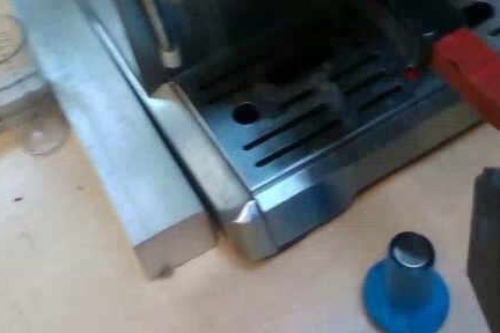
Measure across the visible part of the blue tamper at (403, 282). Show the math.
Actual size ≈ 4.7 cm
Edge pixels: (364, 282), (445, 282)
Size in the image = 445 - 364 = 81 px
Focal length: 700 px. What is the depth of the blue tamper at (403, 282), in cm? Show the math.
Distance = focal length × actual size / size in the image = 700 × 4.7 / 81 = 40.6 cm
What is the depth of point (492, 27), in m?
0.487
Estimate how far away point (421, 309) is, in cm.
41.1
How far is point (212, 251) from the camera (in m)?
0.481
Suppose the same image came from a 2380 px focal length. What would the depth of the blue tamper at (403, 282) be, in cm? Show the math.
Distance = focal length × actual size / size in the image = 2380 × 4.7 / 81 = 138.1 cm
